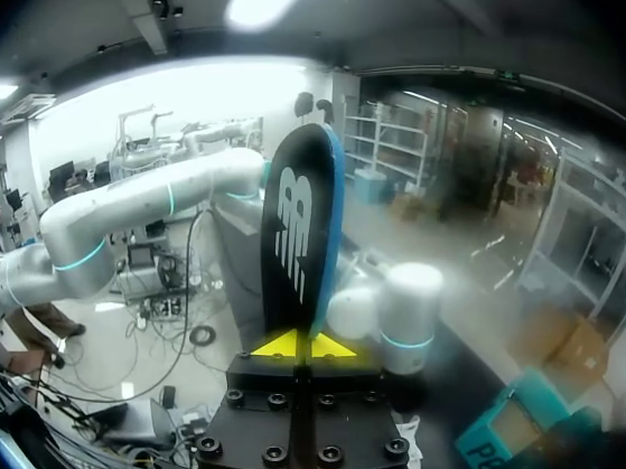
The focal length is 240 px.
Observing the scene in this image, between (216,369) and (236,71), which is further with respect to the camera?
(236,71)

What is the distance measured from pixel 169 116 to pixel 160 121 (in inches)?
6.91

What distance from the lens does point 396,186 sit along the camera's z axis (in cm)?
384.1

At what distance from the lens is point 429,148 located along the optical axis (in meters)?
3.00

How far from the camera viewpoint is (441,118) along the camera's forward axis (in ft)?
8.97

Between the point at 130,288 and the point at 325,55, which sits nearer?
the point at 130,288

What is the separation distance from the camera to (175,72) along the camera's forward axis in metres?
2.87

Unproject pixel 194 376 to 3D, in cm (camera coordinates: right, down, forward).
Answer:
(-75.2, 89.9, 116.5)

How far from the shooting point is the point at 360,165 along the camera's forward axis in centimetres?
487.7

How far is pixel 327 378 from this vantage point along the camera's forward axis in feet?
0.23

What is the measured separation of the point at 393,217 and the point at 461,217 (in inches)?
64.66

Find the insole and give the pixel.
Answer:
[299, 236]

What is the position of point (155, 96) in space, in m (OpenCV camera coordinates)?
(-2.679, -2.407, 2.875)

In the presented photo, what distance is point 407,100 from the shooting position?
4149 mm

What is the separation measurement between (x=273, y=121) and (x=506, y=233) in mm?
5119

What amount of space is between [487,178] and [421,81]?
2.45 m

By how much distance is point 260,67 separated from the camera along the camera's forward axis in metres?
3.60

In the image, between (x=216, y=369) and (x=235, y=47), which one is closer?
(x=216, y=369)
